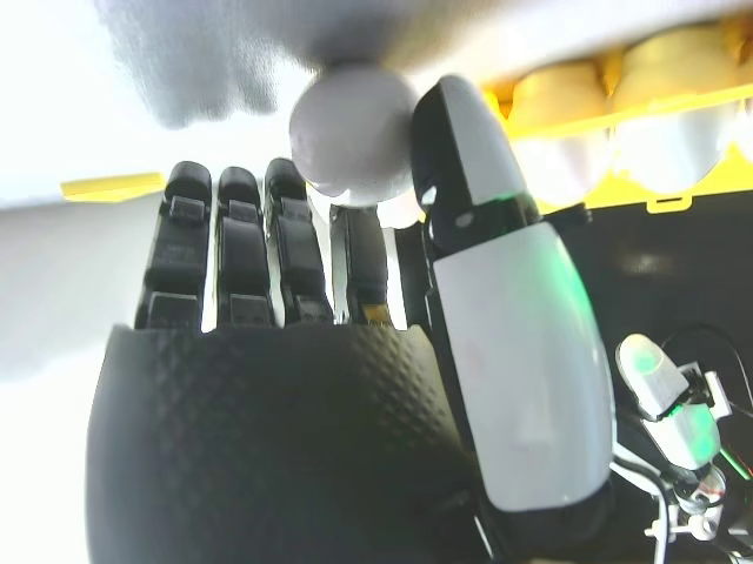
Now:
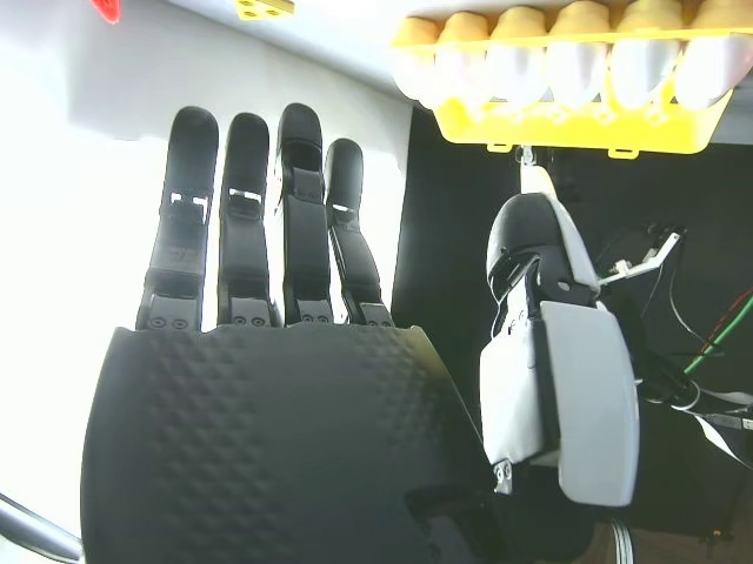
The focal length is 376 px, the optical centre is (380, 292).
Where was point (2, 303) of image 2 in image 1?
out of view
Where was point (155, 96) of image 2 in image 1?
[66, 306]
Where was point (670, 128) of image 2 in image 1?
[731, 164]
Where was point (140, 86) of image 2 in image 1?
[44, 303]
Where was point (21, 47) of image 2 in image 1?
out of view
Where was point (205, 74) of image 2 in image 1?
[119, 255]
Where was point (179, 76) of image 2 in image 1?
[88, 272]
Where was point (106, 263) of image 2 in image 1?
[62, 513]
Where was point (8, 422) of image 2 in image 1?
out of view
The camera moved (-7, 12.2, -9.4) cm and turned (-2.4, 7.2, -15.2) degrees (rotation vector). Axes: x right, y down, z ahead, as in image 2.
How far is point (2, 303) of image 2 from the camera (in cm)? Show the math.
Match in image 1: out of view, so can't triangulate
Depth by eye ≈ 31.3 cm
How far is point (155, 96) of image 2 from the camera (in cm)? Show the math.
Match in image 1: (66, 306)
Lens distortion: too large to triangulate
Depth by eye ≈ 36.5 cm
